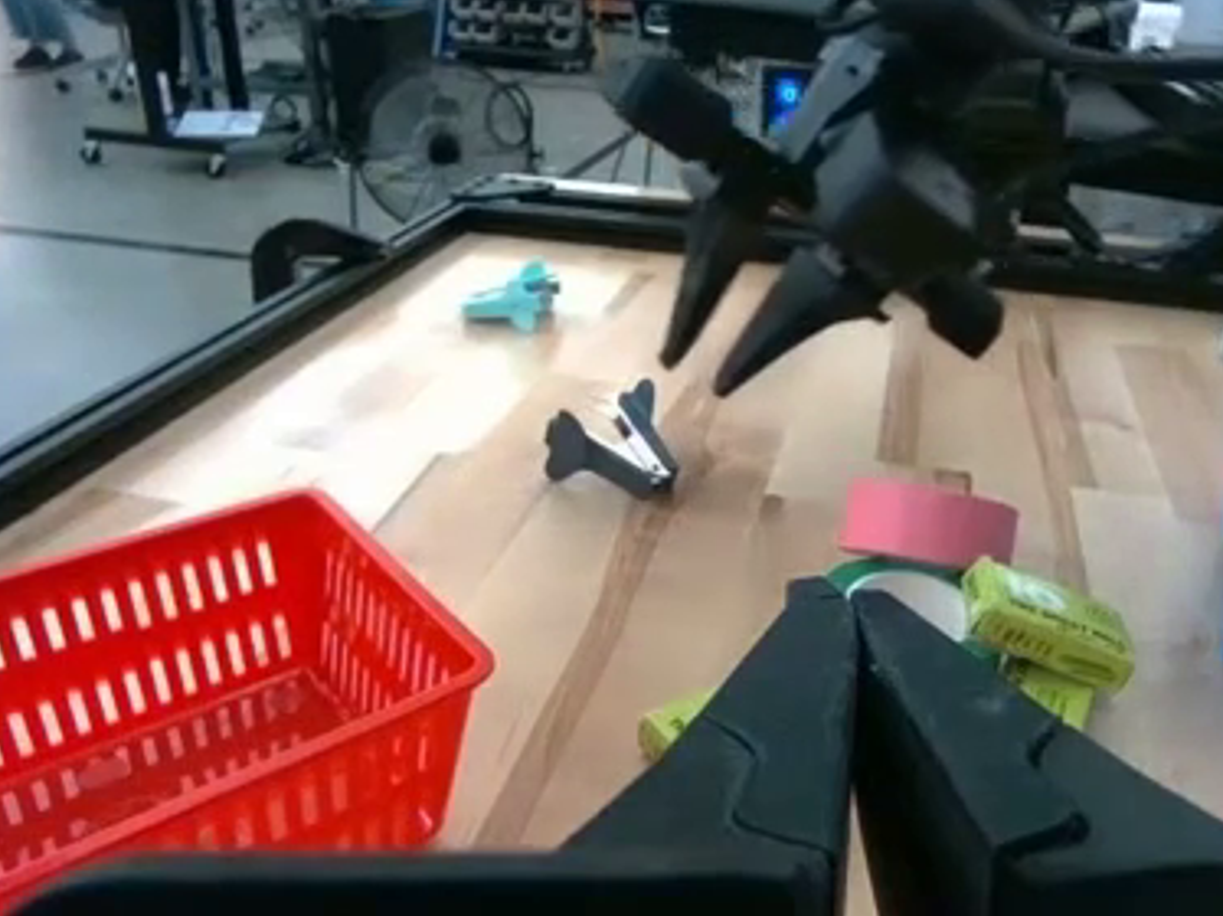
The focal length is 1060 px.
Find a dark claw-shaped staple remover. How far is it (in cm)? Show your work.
Pixel: (613, 453)
Edges: (548, 467), (658, 435)
Apparent size = sqrt((658 - 548)^2 + (467 - 435)^2) = 115 px
Actual size: about 4.9 cm
Depth = focal length * actual size / apparent size = 1060 * 4.9 / 115 = 45.2 cm
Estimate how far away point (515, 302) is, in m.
0.608
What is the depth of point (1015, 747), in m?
0.071
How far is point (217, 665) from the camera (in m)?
0.316
